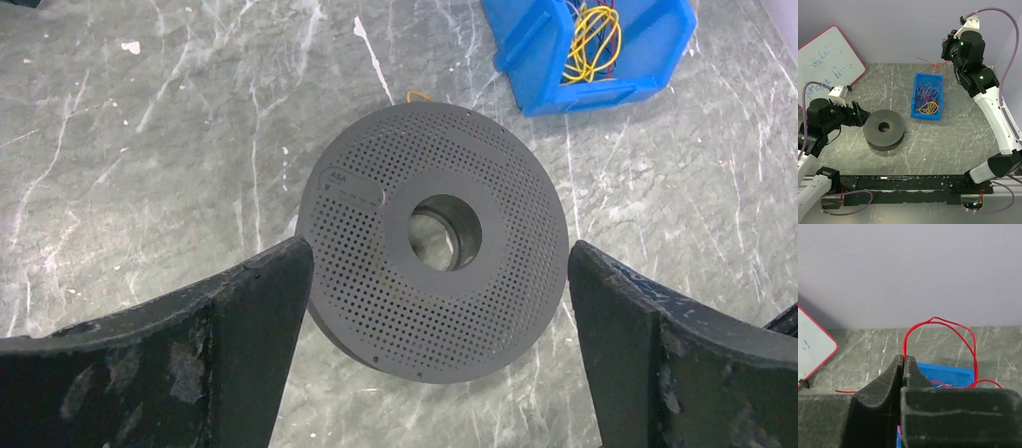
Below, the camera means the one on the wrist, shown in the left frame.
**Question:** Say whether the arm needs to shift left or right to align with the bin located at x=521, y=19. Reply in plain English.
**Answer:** Looks like right.

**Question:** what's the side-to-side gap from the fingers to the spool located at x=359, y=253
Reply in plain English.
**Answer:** For the spool located at x=359, y=253: 5.9 centimeters left.

